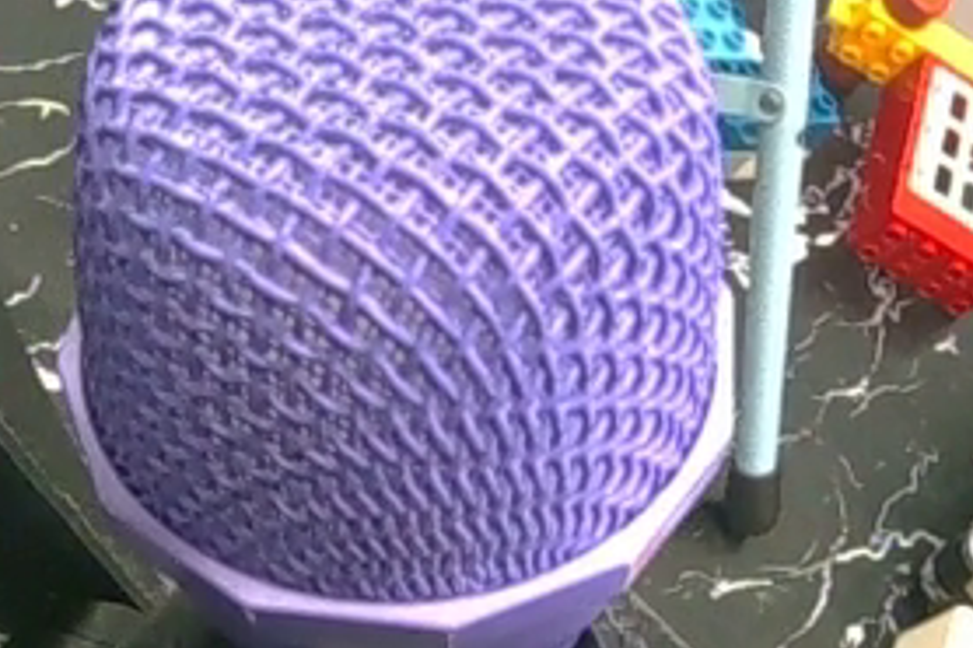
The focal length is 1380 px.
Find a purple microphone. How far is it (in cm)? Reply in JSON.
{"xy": [397, 373], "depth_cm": 7.6}
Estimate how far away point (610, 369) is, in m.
0.080
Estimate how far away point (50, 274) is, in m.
0.411
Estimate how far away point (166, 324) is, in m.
0.080
